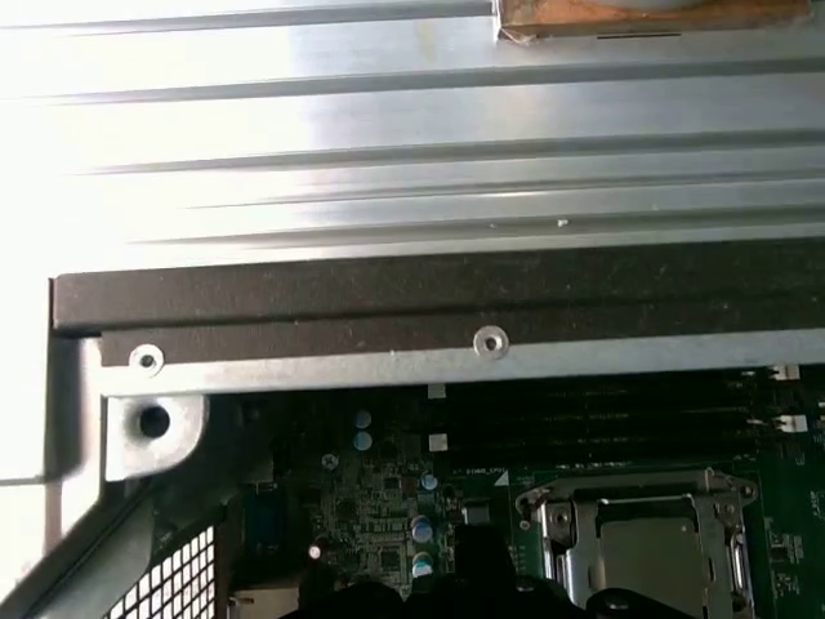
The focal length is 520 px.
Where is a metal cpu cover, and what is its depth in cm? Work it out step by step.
Position in the image: (660, 535)
Edges: (543, 540), (746, 544)
Apparent span = √((746 - 543)² + (544 - 540)²) = 203 px
Physical span ≈ 8.3 cm
Distance = focal length · physical span / apparent span = 520 · 8.3 / 203 = 21.3 cm
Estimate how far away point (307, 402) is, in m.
0.22
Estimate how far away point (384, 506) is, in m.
0.21
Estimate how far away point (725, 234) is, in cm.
25.6
